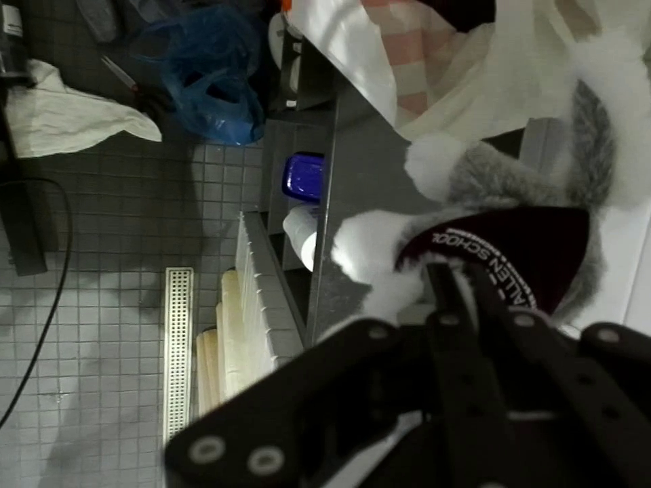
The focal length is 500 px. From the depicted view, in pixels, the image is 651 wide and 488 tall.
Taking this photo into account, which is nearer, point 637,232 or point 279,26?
point 637,232

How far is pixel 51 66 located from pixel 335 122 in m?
1.09

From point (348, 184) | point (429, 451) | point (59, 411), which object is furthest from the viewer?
point (59, 411)

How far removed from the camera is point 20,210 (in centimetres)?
124.3

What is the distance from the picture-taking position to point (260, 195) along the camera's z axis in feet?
4.76

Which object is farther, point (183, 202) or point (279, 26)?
point (183, 202)

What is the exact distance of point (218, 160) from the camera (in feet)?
4.63

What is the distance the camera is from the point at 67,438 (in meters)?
1.48

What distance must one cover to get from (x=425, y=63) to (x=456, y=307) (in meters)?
0.27

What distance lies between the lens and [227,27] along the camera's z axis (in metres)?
1.21

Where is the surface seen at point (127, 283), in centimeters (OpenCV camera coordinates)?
(-54.0, 10.9, 141.7)

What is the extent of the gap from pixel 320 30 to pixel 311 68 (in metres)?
0.48

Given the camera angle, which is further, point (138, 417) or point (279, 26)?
point (138, 417)

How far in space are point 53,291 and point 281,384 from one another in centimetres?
144.4

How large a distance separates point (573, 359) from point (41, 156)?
4.712 feet

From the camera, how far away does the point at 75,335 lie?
1.41 meters

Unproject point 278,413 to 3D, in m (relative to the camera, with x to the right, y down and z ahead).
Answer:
(-0.008, 0.031, 0.092)

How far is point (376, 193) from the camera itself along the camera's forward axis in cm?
50.3

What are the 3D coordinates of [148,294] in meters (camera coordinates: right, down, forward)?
(-0.492, 0.141, 1.440)

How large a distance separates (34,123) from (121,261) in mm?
393

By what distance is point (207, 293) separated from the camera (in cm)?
147.8

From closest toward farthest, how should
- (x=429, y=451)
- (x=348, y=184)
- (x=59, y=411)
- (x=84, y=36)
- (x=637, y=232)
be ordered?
(x=429, y=451) < (x=637, y=232) < (x=348, y=184) < (x=84, y=36) < (x=59, y=411)

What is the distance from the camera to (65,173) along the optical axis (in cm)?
132.5
